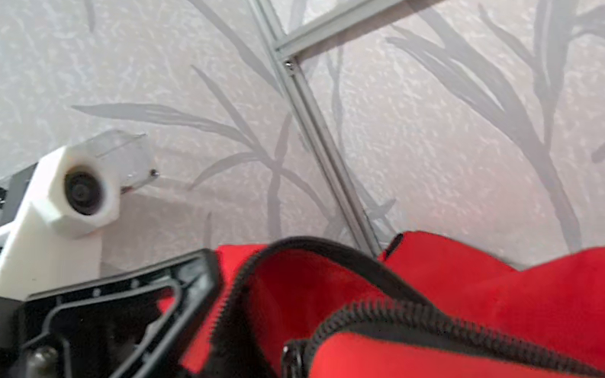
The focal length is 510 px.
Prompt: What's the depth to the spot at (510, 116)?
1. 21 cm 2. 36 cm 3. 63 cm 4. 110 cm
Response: 3.

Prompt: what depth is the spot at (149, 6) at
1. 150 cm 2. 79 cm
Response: 2.

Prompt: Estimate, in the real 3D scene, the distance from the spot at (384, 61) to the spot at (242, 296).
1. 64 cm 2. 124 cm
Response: 1.

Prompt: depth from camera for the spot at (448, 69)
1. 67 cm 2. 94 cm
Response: 1.

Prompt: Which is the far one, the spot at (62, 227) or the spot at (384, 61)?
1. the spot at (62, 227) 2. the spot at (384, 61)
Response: 2.

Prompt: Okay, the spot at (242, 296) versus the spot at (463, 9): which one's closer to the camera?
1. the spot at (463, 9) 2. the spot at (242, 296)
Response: 2.

